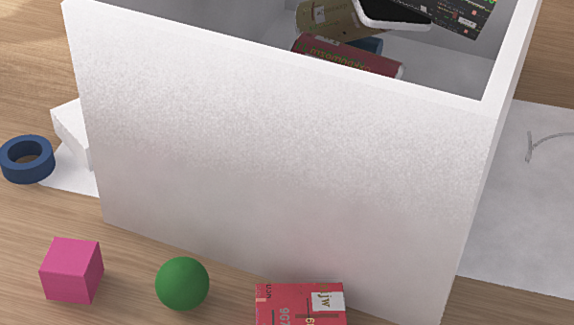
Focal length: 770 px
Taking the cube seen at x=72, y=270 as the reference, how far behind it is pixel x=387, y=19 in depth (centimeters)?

8.9 cm

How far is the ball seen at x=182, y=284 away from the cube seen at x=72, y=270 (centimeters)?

8.7 cm

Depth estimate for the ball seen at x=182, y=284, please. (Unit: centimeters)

58.1 cm

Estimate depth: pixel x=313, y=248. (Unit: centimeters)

58.8 cm

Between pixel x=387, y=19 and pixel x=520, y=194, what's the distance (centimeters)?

20.6 cm

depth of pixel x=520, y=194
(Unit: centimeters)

71.8 cm

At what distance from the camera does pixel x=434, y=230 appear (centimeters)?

52.6 cm

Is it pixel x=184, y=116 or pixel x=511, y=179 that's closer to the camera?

pixel x=184, y=116

